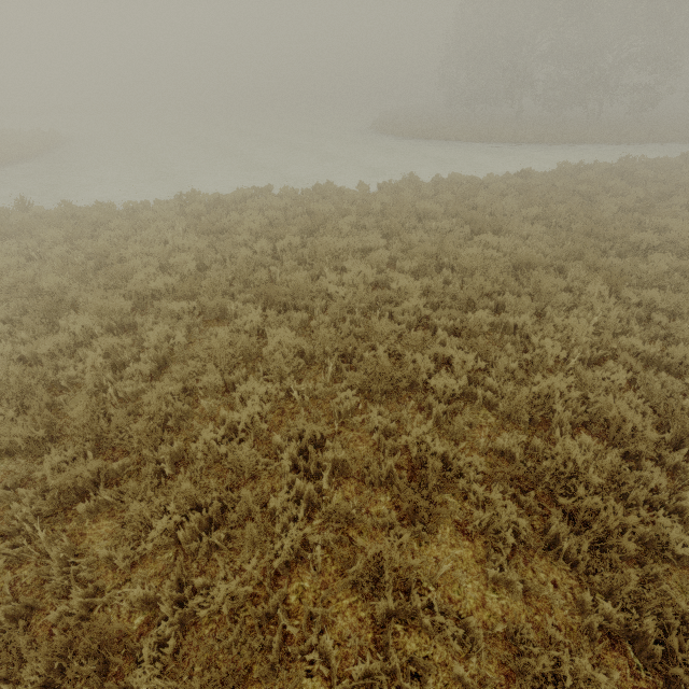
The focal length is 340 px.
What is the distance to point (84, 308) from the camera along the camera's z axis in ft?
22.3

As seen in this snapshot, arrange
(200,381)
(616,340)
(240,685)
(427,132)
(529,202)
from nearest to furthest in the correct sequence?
(240,685) < (200,381) < (616,340) < (529,202) < (427,132)

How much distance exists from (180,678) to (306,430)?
93.6 inches

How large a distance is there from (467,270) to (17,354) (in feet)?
28.9

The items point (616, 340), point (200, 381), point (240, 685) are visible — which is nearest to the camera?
point (240, 685)

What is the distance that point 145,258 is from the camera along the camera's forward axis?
8.27 metres

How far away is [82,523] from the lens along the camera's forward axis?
3805 mm

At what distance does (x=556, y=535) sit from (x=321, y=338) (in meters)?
3.92

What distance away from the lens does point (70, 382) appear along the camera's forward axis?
17.9 ft

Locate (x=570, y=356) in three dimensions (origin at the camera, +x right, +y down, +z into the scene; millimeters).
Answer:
(3729, 205, 5695)

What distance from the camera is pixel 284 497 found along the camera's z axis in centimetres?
371

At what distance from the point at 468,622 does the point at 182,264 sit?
821 cm

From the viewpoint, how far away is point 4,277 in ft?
23.5

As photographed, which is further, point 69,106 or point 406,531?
point 69,106

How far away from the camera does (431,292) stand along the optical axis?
691 cm

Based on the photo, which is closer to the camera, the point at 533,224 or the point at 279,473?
the point at 279,473

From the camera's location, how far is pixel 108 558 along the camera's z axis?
343 cm

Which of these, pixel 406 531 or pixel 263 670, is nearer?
pixel 263 670

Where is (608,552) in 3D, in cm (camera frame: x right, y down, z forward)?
(252, 198, 328)

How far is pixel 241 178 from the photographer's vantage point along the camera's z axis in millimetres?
18906

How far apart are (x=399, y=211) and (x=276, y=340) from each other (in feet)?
24.8
